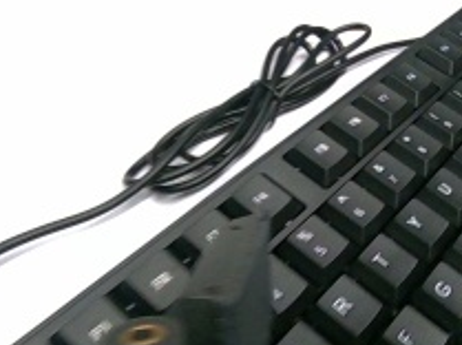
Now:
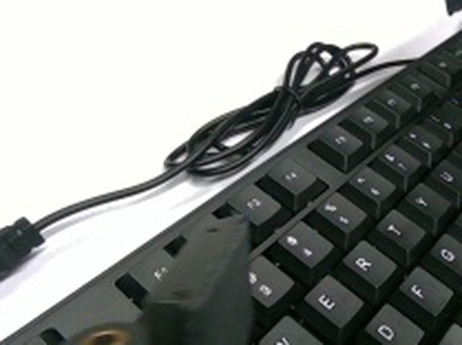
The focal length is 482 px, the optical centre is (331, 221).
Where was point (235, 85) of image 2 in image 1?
[209, 78]
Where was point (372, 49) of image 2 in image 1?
[365, 31]
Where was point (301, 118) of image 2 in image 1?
[283, 116]
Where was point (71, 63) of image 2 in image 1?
[24, 59]
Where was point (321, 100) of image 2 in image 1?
[306, 93]
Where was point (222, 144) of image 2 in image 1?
[189, 153]
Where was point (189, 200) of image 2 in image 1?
[150, 221]
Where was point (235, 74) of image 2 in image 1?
[209, 65]
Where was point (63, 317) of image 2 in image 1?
out of view
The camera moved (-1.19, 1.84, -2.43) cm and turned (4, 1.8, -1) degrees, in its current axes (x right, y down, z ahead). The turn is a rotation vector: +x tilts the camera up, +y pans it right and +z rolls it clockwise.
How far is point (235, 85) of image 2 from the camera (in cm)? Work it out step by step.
Match in image 1: (209, 78)
Lens distortion: small
Corrected for the turn = (209, 78) rotated by (-4, -1.8, 1) degrees = (197, 111)
Parallax in x = 197 - 235 = -38 px
Pixels from centre = 197 - 331 = -134 px
Depth = (focal length * move right - pixels from centre * move ahead) / parallax = (482 * (-1.19) - (-134) * (-2.43)) / (-38) = (-573.58 - 325.62) / (-38) = -899.2 / (-38) = 23.7 cm
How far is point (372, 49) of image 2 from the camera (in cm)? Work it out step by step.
Match in image 1: (365, 31)
Lens distortion: small
Corrected for the turn = (365, 31) rotated by (-4, -1.8, 1) degrees = (352, 70)
Parallax in y = 70 - 49 = 21 px
Pixels from centre = 70 - 221 = -151 px
Depth = (focal length * move down - pixels from centre * move ahead) / parallax = (482 * 1.84 - (-151) * (-2.43)) / 21 = (886.88 - 366.93) / 21 = 519.95 / 21 = 24.8 cm
